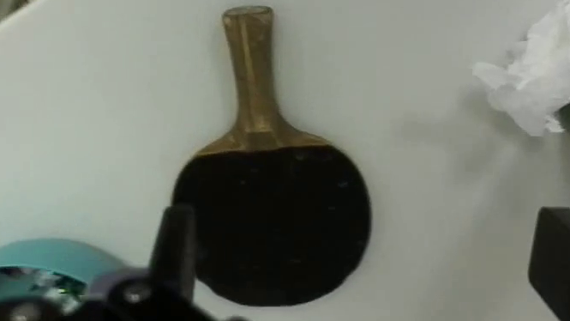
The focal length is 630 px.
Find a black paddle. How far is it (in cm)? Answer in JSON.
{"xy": [271, 186], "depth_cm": 45.5}
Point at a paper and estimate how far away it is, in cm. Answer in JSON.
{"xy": [561, 57], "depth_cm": 39.8}
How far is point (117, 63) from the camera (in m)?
0.42
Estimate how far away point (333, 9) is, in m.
0.41
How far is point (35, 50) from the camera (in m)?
0.42
